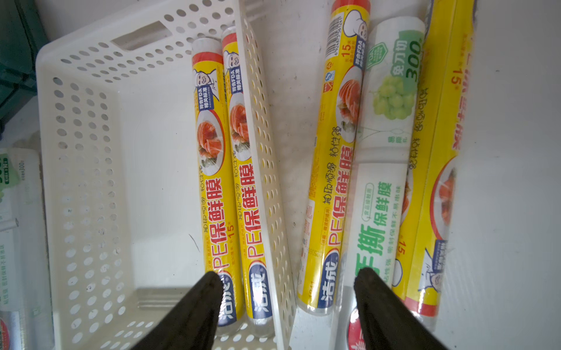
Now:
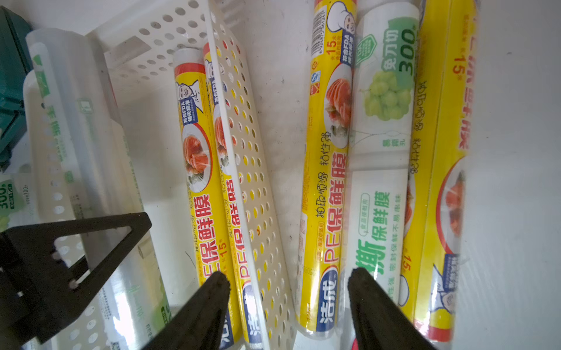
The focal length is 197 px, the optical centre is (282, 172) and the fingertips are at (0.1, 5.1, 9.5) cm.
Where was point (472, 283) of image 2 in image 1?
[455, 268]
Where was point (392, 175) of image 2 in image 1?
[394, 168]
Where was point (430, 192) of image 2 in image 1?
[426, 185]
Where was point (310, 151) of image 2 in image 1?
[320, 143]
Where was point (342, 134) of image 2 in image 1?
[351, 130]
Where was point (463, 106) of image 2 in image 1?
[458, 112]
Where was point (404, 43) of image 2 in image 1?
[411, 52]
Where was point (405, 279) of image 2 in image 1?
[399, 262]
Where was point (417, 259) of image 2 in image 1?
[411, 243]
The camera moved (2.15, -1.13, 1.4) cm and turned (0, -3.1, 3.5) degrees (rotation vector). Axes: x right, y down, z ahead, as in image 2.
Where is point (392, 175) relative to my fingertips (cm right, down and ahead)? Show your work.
In image 1: (394, 168)
Lens distortion: small
Without the rotation = (394, 168) rotated by (0, 3.1, -3.5) degrees = (408, 160)
Parallax in x = 408 - 392 = 16 px
Pixels from centre = 408 - 282 = 126 px
Depth = (focal length * move right - pixels from centre * move ahead) / parallax = (197 * 2.15 - 126 * 1.4) / 16 = (423.55 - 176.4) / 16 = 247.15 / 16 = 15.4 cm
Right of the camera = (x - centre x) * depth / focal length = (392 - 282) * 15.4 / 197 = 8.6 cm
Down from the camera = (y - centre y) * depth / focal length = (175 - 172) * 15.4 / 197 = 0.2 cm
From the fingertips = (right, down, depth) - fingertips = (8.6, 0.2, 15.4) - (0.1, 5.1, 9.5) = (8.5, -4.9, 5.9) cm
Between the fingers? no
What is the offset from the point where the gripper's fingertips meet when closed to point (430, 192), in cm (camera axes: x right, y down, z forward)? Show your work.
In image 1: (426, 185)
Lens distortion: small
Without the rotation = (426, 185) rotated by (0, 3.1, -3.5) degrees = (444, 176)
Parallax in y = 176 - 192 = -16 px
Pixels from centre = 176 - 172 = 4 px
Depth = (focal length * move down - pixels from centre * move ahead) / parallax = (197 * (-1.13) - 4 * 1.4) / (-16) = (-222.61 - 5.6) / (-16) = -228.21 / (-16) = 14.3 cm
Right of the camera = (x - centre x) * depth / focal length = (430 - 282) * 14.3 / 197 = 10.7 cm
Down from the camera = (y - centre y) * depth / focal length = (192 - 172) * 14.3 / 197 = 1.5 cm
From the fingertips = (right, down, depth) - fingertips = (10.7, 1.5, 14.3) - (0.1, 5.1, 9.5) = (10.6, -3.6, 4.8) cm
Between the fingers? no
